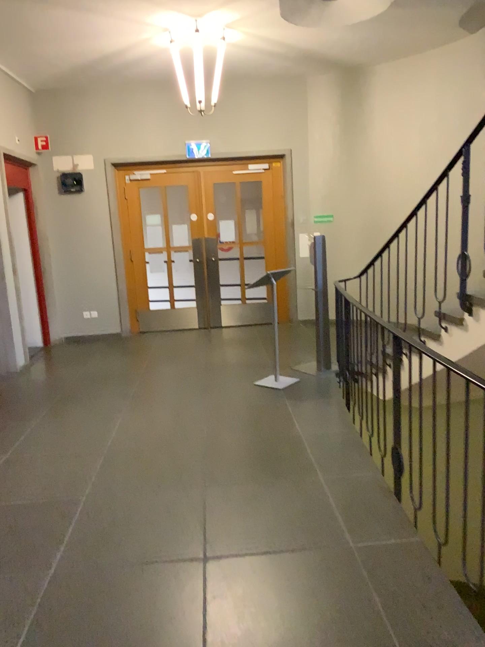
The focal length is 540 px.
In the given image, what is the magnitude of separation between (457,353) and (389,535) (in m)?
1.45

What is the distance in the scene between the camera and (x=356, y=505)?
112 inches

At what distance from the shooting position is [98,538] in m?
2.68

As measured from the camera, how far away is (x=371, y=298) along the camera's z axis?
4.83 m

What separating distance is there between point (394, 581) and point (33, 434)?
2.92 meters

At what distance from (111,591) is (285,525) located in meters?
0.89

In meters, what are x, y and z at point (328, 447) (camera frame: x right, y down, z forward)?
(0.58, 0.88, 3.59)

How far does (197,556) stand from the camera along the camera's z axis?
8.16ft

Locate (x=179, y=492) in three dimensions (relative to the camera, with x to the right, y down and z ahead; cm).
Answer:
(-36, 101, 308)

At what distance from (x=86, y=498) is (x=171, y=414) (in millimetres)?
1333

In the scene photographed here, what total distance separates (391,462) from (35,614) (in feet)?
6.20

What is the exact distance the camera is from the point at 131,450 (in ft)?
12.2

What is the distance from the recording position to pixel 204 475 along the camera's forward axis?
129 inches

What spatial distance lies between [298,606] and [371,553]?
0.48 metres

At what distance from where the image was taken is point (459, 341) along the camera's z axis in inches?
141

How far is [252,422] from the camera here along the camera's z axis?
13.5ft

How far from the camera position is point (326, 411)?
4277 millimetres

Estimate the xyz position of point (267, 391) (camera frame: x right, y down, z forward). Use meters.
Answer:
(0.24, 0.68, 4.84)
